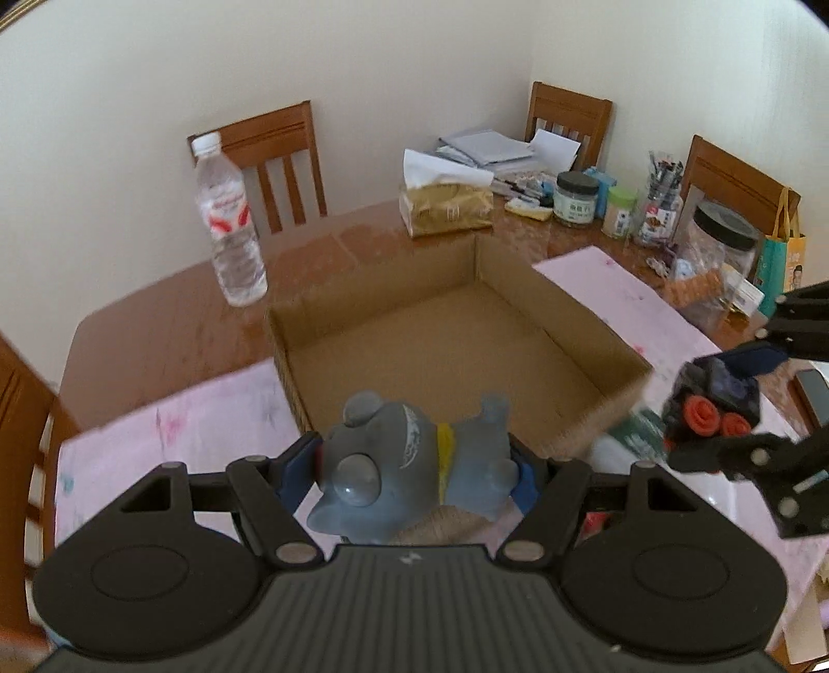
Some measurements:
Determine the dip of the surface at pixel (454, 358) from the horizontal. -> 2°
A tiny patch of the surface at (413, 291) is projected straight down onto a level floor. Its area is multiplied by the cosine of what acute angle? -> 86°
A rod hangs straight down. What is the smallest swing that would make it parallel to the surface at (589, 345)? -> 0°
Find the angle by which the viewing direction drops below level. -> 43°
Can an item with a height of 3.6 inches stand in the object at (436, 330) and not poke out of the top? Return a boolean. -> false
